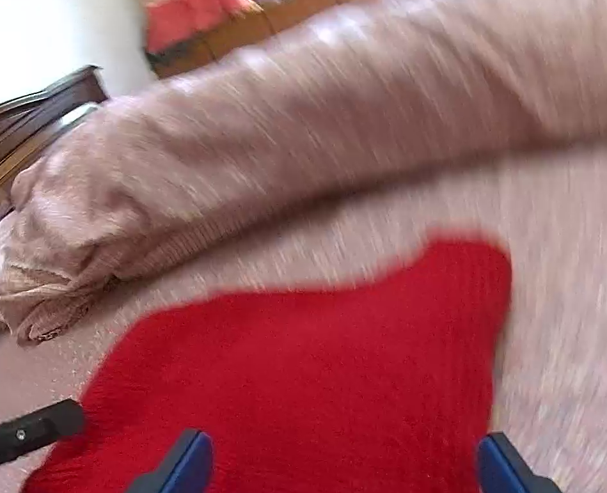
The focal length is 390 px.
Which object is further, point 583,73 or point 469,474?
point 583,73

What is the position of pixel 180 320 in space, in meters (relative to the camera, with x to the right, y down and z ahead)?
(-0.077, 0.043, 0.234)

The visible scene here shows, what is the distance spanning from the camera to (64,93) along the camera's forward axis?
1.56 m

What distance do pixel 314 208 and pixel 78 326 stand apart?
358mm

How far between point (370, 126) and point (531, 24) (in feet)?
0.61

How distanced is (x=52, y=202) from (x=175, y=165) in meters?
0.25

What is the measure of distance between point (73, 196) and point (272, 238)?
0.28 m

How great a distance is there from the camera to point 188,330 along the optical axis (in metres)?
0.23

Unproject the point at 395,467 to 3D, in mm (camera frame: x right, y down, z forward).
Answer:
(27, 65, 101)

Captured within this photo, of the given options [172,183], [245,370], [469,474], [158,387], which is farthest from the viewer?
[172,183]

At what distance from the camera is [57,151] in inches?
21.90

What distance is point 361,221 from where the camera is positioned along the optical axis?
34.8cm

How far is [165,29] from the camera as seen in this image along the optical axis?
6.707ft

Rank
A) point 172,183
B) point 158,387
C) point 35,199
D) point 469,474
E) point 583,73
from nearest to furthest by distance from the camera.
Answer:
point 469,474 < point 158,387 < point 583,73 < point 172,183 < point 35,199

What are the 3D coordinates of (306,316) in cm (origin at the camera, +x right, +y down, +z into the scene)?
(0.1, 3.6, 19.7)

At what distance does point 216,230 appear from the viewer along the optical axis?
0.40 metres

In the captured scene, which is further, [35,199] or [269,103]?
[35,199]

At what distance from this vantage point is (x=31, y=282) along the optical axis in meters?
0.49

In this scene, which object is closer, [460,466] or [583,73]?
[460,466]

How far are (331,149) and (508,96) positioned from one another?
0.526 feet

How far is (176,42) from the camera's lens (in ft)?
6.79

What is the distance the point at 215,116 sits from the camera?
34.3 centimetres

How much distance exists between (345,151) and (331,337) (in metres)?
0.21
